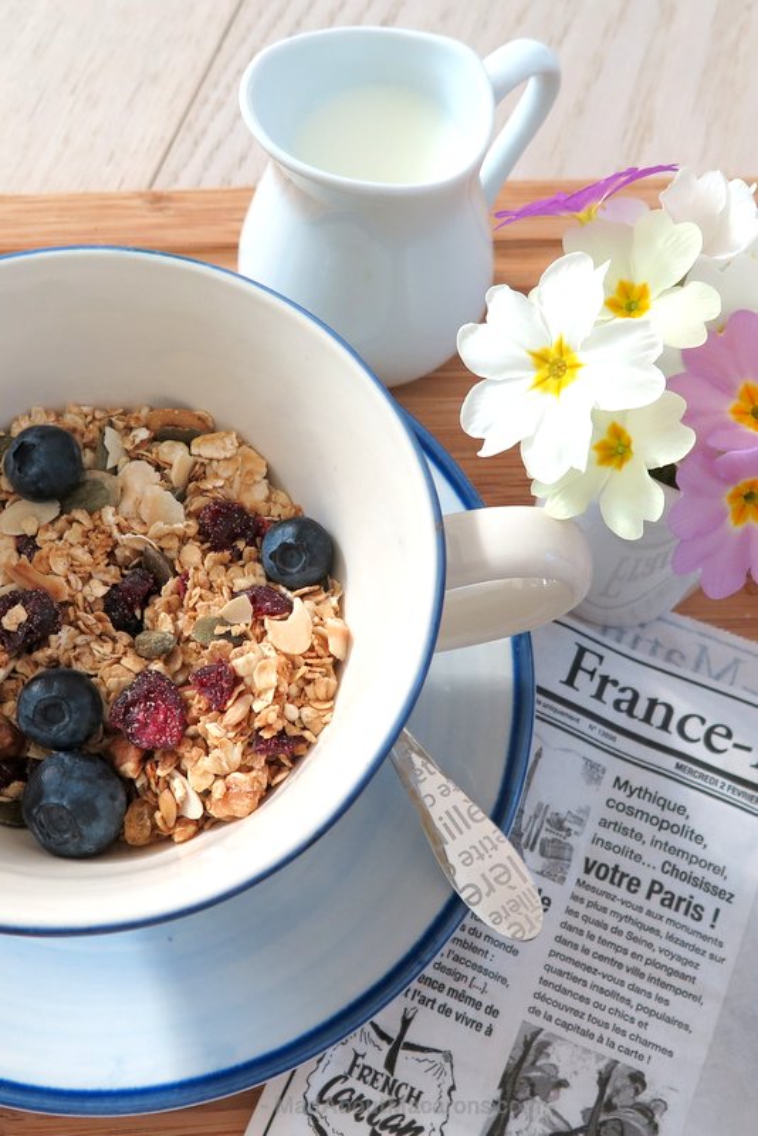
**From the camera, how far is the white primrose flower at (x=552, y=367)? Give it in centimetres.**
About 29.9 centimetres.

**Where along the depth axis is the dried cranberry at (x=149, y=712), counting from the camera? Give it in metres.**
That's 0.310 metres.

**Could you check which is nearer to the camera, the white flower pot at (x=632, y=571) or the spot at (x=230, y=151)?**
The white flower pot at (x=632, y=571) is in front.

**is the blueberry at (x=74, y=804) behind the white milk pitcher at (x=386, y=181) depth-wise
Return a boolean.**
false

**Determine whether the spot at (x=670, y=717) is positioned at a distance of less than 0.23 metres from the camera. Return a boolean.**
false

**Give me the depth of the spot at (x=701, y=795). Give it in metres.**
0.371 metres or so.

